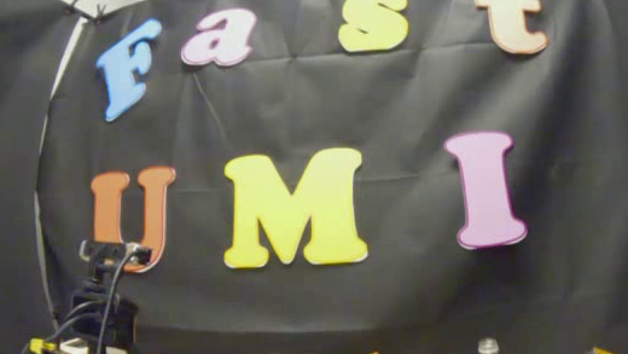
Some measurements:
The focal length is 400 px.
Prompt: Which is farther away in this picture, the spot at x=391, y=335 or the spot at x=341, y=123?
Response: The spot at x=341, y=123.

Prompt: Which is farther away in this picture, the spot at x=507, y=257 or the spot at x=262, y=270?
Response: The spot at x=262, y=270.

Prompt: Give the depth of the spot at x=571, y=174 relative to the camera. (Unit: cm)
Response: 78.1 cm.

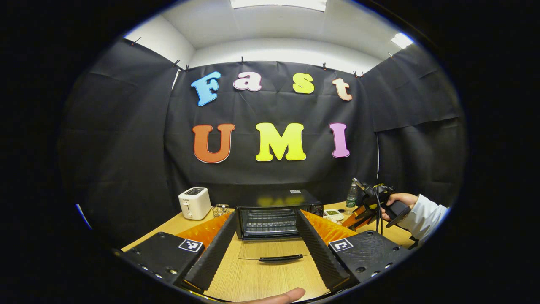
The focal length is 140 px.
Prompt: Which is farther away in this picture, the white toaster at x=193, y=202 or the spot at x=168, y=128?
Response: The spot at x=168, y=128.

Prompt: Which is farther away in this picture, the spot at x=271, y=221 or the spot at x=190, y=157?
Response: The spot at x=190, y=157.

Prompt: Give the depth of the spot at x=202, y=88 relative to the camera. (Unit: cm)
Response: 85.2 cm.

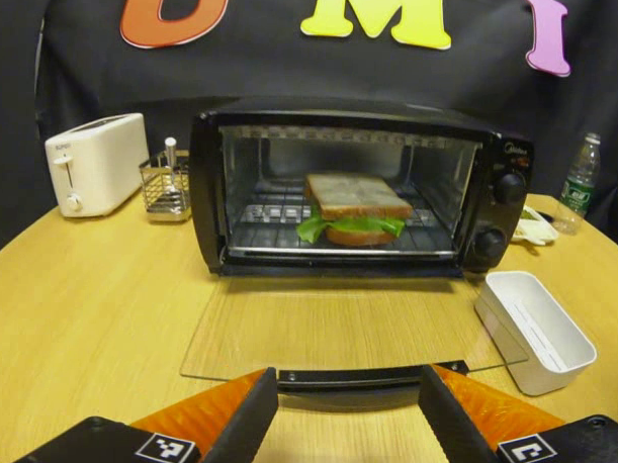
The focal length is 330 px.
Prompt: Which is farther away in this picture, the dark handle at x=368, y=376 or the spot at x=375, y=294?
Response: The spot at x=375, y=294.

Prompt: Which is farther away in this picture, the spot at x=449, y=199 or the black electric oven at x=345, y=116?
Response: The spot at x=449, y=199.

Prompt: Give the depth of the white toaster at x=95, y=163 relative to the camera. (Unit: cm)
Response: 41.6 cm.

